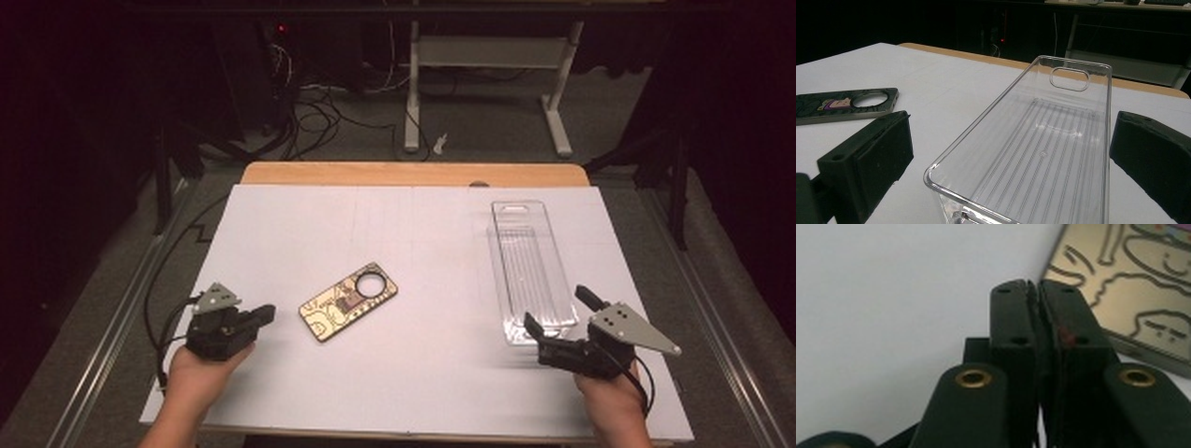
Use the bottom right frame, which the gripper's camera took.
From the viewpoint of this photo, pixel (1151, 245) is 7.2in away.
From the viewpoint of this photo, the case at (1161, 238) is 7.4in away.
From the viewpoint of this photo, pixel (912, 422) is 5.7in away.
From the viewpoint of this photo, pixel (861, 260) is 7.1in away.
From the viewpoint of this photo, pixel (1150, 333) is 6.3in away.
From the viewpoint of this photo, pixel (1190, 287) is 6.8in away.
